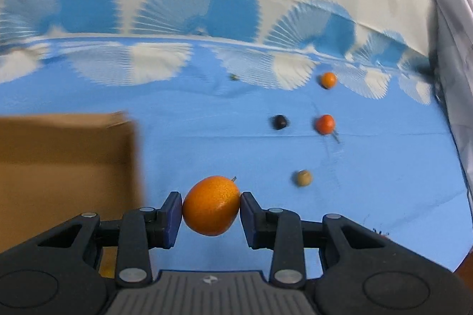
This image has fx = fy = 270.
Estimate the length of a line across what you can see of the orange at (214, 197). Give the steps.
True size ≈ 3.4 cm
Edge pixels: (197, 232), (225, 177)
Size in the image = √((225 − 197)² + (232 − 177)²) = 62 px
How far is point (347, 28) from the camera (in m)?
0.578
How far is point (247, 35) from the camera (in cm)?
55.7
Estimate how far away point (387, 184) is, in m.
0.451
